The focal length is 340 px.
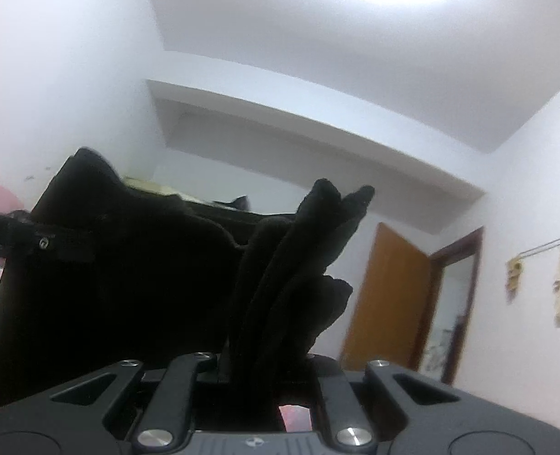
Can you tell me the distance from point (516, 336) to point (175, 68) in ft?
9.347

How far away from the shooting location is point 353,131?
2263 mm

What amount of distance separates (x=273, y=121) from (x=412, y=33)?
3.891 feet

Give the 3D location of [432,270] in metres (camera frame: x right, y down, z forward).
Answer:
(1.363, 0.354, 2.813)

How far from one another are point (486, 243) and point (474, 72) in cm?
111.8

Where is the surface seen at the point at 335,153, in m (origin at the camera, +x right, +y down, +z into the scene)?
(0.510, -0.683, 3.084)

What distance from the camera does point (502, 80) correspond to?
1634 millimetres

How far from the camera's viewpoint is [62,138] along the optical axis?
5.416 feet

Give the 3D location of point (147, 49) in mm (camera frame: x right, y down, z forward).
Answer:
(-953, -1351, 2170)

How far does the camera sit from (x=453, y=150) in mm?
2293

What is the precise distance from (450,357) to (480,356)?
0.457m

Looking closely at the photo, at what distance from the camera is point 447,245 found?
8.756ft

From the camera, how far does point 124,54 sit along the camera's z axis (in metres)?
1.932

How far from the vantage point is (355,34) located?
1.825 m

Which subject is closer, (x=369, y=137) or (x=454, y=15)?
(x=454, y=15)

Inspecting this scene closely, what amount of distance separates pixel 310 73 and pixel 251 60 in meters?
0.446

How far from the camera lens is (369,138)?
2261 mm

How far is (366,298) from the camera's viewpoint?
2405 millimetres

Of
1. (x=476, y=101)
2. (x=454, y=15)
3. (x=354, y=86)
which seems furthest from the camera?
(x=354, y=86)

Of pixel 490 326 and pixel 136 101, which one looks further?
pixel 136 101

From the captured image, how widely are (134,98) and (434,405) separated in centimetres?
269.1

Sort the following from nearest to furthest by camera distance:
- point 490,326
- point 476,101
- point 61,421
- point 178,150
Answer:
point 61,421 < point 490,326 < point 476,101 < point 178,150

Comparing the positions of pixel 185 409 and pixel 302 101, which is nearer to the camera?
pixel 185 409
